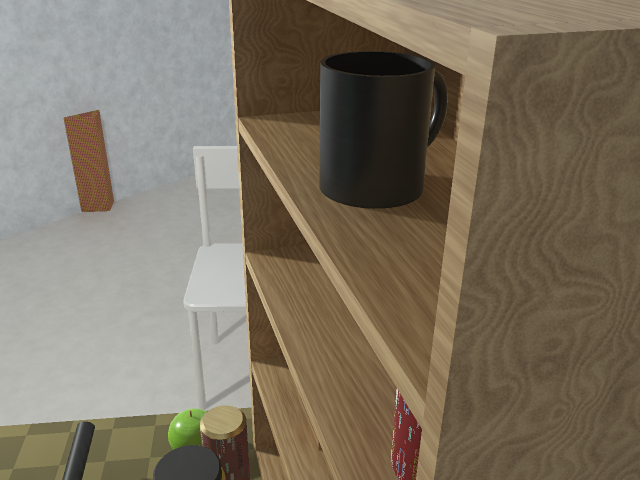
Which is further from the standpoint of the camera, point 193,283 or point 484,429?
point 193,283

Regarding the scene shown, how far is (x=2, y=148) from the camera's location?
3.17 metres

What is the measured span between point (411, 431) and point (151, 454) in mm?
564

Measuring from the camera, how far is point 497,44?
0.579ft

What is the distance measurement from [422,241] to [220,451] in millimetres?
428

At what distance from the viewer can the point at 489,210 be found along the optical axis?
0.668 feet

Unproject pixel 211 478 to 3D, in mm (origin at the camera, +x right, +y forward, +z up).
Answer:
(-109, 625, -240)

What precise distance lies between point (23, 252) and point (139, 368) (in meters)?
1.22

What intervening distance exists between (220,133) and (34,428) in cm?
346.7

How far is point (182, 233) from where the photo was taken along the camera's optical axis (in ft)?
11.19

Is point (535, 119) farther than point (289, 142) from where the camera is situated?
No

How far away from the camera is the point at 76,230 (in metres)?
3.43

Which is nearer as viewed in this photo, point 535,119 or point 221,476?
point 535,119

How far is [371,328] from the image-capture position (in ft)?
1.03

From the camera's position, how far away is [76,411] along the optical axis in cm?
221.3

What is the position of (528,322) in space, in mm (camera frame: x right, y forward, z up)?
(79, 234, -31)

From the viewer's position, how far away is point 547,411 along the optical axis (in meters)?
0.26
